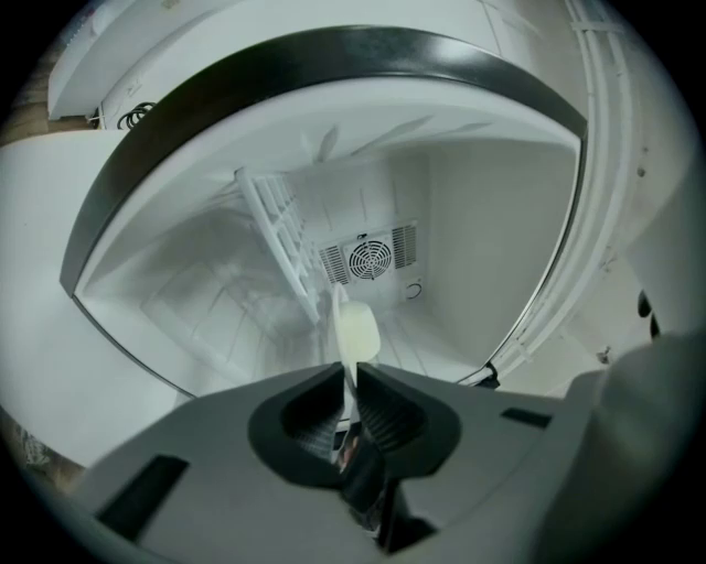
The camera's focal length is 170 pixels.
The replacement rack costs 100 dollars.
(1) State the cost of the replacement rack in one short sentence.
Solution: The replacement rack costs 100 dollars.
(2) How far does the camera sit from pixel 331,376 (mm)? Tell me briefly.
Solution: In camera coordinates, pixel 331,376 has a depth of 90 millimeters.
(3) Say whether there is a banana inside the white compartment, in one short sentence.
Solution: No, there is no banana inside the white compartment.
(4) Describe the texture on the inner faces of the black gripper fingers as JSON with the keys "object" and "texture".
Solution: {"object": "black gripper fingers", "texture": "ridged"}
(5) quick check: pixel 481,166 or the round fan grille at 370,259 closer to cam? Use a full sentence.
Solution: Of pixel 481,166 and the round fan grille at 370,259, the camera is closer to pixel 481,166.
(6) In this photo, does pixel 278,246 lie less than 50 millimeters from the point the shot was taken from? Answer yes or no.
Solution: no
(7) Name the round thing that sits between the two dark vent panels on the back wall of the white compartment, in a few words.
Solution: A round fan grille
(8) between pixel 384,251 and pixel 398,326 which is further from camera
Use a full sentence.
Solution: Between pixel 384,251 and pixel 398,326, the one lying at greater depth is pixel 398,326.
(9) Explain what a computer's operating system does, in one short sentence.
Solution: An operating system manages a computer's hardware and lets other programs run on it.
